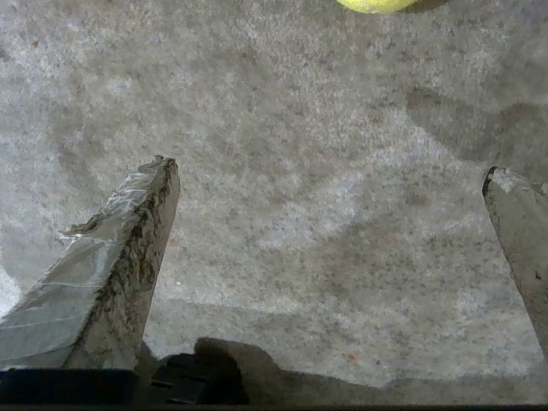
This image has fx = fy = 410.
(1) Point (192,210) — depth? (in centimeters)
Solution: 33.6 cm.
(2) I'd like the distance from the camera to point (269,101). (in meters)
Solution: 0.271 m.
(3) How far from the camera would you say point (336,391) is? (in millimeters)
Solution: 384 mm.
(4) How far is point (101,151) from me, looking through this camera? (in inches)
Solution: 13.3 in.
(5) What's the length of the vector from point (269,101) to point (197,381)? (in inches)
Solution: 10.0 in.
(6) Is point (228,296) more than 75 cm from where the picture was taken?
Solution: No.
